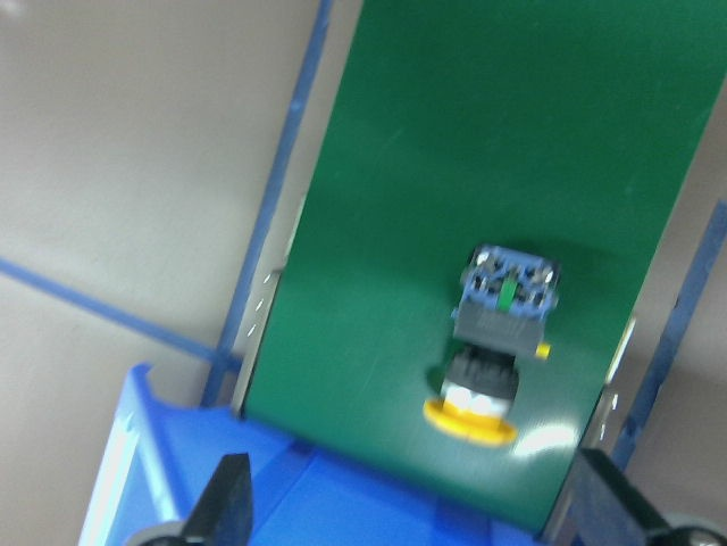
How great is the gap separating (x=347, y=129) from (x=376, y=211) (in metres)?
0.04

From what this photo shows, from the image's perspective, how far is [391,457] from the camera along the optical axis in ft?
0.83

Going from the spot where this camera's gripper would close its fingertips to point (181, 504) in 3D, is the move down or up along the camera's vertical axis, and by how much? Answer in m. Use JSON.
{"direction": "down", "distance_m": 0.030}

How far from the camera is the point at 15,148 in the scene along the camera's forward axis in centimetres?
36.9

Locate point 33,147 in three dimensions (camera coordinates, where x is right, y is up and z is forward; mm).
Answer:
(-234, 87, 366)

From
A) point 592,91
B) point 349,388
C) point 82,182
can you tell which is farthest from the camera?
point 82,182

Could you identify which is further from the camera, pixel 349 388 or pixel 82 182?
pixel 82 182

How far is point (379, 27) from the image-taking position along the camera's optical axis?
0.24m

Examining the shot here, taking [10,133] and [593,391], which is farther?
[10,133]

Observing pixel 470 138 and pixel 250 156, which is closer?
pixel 470 138

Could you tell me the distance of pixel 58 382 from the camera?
37.4 centimetres

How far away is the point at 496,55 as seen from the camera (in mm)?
232

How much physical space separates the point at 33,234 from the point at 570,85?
35.9cm

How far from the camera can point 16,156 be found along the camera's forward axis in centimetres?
36.9

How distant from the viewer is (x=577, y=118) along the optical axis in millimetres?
226

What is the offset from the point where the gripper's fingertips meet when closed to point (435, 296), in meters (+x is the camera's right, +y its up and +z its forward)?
(0.019, 0.047, 0.083)

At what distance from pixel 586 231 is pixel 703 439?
0.15m

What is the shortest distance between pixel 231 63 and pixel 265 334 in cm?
18.2

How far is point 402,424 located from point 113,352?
0.22 metres

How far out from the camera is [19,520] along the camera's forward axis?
1.285 feet

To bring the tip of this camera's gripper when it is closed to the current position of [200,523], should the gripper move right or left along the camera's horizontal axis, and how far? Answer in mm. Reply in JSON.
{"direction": "left", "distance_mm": 48}

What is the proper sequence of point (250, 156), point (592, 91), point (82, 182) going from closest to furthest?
point (592, 91), point (250, 156), point (82, 182)

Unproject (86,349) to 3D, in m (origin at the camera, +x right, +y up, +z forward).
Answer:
(-0.197, -0.054, 0.368)

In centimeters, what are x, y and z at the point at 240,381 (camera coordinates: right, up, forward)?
(-6.5, -5.6, 26.7)

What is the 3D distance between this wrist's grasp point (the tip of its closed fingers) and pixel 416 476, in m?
0.10

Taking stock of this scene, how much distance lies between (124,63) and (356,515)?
12.34 inches

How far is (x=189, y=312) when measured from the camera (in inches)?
13.77
